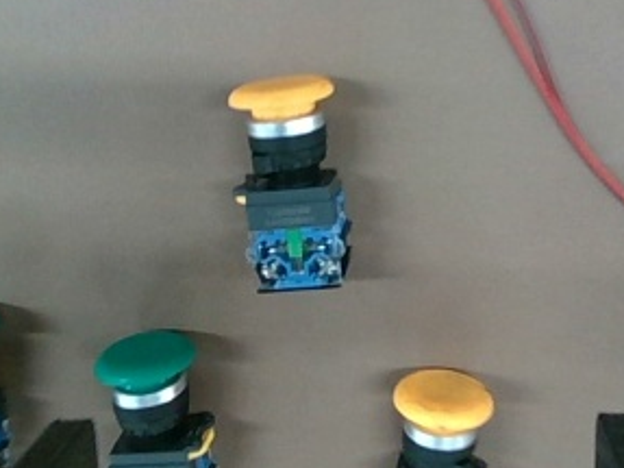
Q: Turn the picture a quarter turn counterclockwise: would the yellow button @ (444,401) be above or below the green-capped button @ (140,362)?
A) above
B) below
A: A) above
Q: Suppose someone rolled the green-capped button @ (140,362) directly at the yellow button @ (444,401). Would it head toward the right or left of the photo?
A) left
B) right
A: B) right
